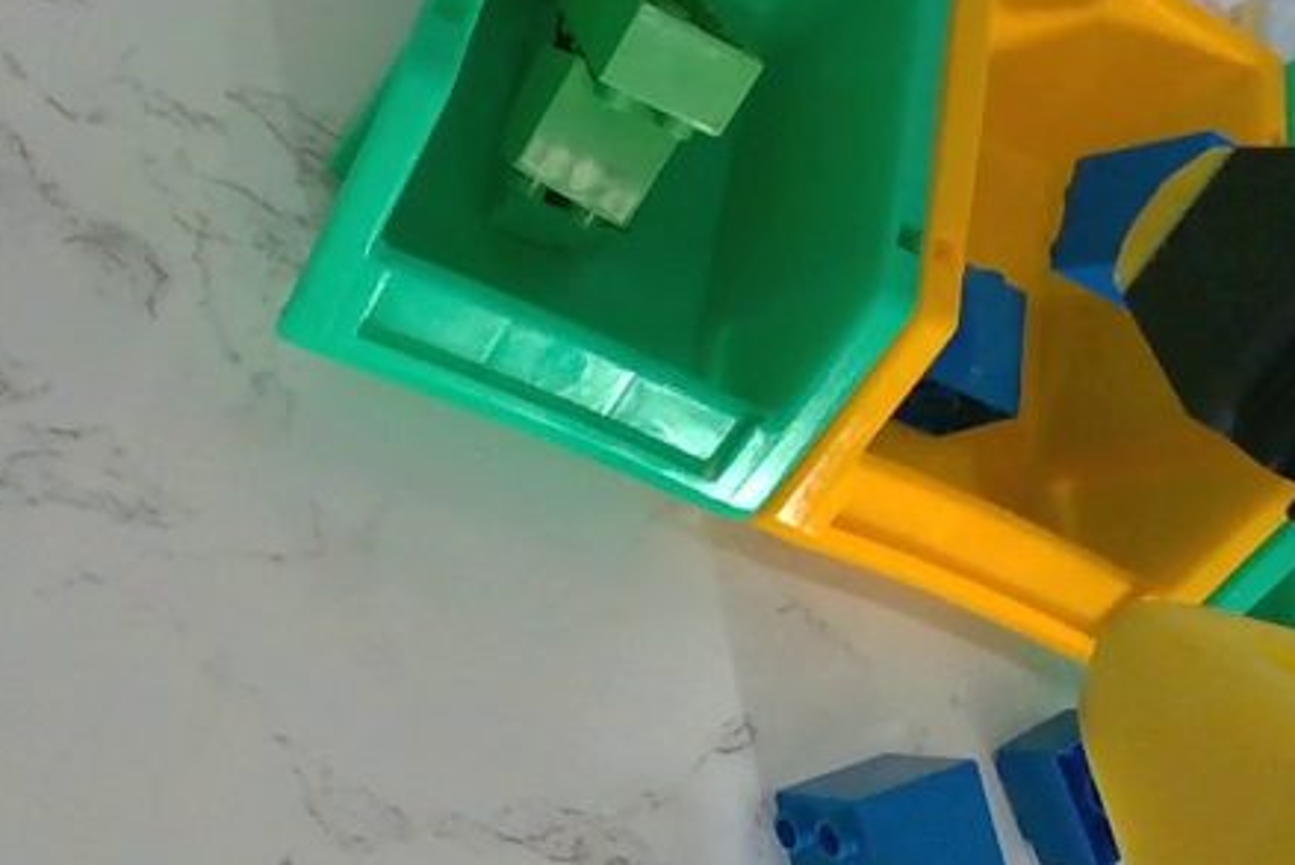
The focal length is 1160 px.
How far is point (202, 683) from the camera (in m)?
0.243
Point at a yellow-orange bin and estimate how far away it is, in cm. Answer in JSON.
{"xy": [1066, 509], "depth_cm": 33.2}
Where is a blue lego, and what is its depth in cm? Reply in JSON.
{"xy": [889, 839], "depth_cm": 26.2}
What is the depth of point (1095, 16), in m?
0.328
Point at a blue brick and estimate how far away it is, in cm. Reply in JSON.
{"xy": [1110, 184], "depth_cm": 28.9}
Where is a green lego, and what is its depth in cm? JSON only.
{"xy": [653, 42], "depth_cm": 24.3}
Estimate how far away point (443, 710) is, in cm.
26.2
